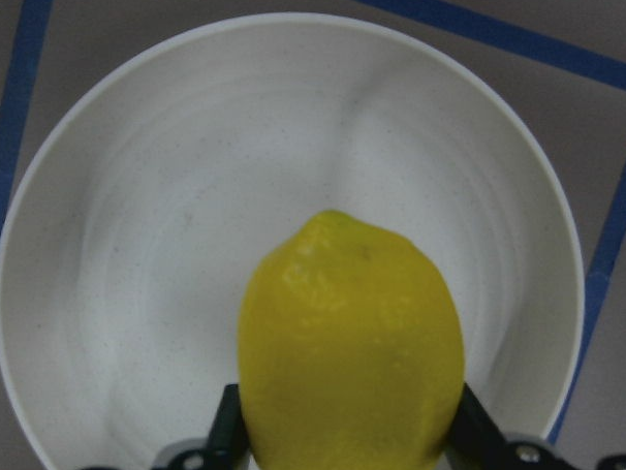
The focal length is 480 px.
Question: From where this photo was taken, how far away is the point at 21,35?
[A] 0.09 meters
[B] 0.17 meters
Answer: B

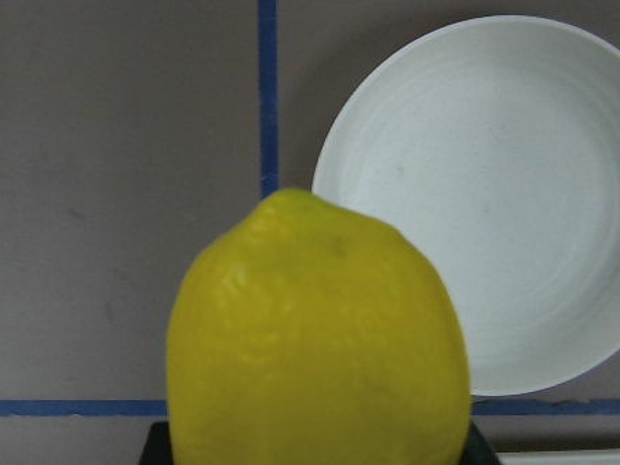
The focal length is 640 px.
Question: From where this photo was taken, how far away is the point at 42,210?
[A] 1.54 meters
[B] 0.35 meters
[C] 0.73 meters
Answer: B

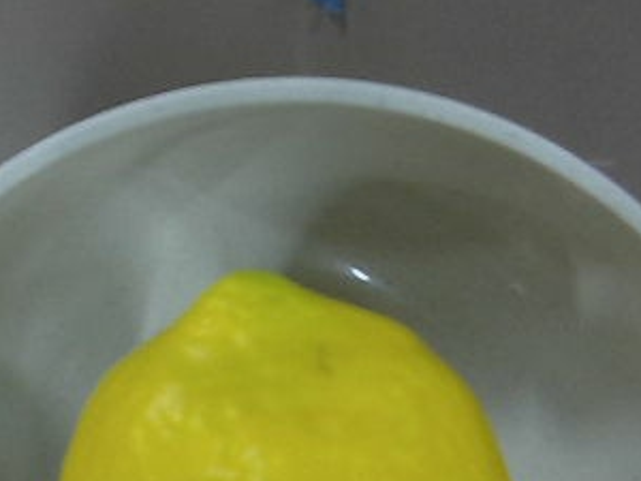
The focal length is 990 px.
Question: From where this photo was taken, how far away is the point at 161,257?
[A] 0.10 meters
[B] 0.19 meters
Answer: B

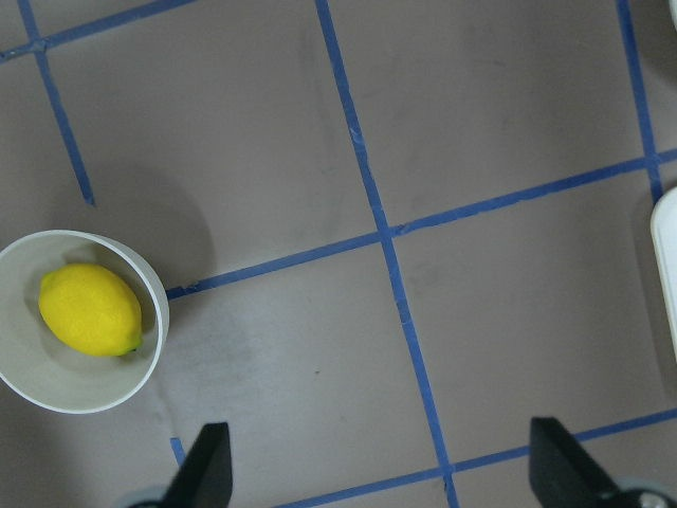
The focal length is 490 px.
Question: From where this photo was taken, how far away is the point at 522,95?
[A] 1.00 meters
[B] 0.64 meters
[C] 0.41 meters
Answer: C

